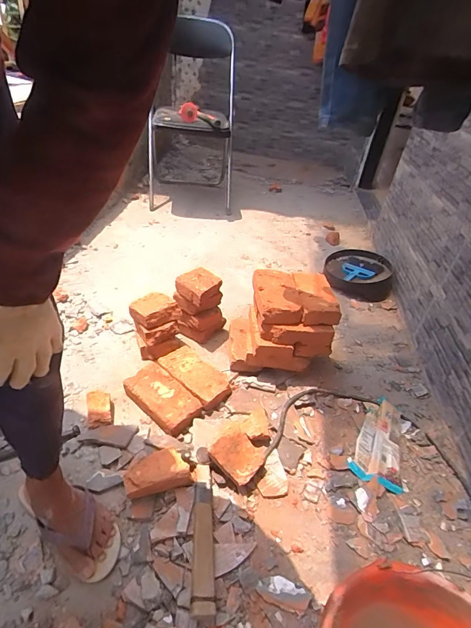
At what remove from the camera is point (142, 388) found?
2.997 feet

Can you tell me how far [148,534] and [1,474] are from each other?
1.124ft

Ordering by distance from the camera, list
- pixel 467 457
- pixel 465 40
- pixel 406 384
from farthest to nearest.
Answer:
pixel 406 384, pixel 467 457, pixel 465 40

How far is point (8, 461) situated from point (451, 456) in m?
1.029

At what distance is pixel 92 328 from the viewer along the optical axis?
1136 millimetres

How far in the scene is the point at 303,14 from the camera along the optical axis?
2.245 m

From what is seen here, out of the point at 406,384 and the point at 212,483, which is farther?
the point at 406,384

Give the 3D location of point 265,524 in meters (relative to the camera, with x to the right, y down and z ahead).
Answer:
(0.060, 0.421, 0.721)

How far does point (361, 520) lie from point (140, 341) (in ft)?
2.350

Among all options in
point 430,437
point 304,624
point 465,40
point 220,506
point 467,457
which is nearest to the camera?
point 465,40

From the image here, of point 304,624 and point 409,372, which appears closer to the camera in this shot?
point 304,624

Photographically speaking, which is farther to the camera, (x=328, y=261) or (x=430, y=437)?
(x=328, y=261)

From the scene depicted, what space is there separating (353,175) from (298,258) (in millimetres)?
1174

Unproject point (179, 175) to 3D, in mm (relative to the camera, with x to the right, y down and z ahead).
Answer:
(-365, -913, 2365)

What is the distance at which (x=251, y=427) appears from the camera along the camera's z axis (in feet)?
2.751

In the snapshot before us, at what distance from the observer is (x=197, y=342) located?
3.714 ft

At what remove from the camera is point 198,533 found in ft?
2.243

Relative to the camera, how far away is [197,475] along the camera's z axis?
77.3 centimetres

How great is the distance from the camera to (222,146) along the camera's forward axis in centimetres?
260.4

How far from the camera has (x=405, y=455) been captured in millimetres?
889

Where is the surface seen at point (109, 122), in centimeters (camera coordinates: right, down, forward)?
(-10.3, -15.6, 29.3)

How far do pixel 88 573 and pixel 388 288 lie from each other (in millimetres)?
1350

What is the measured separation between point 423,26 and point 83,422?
979 mm
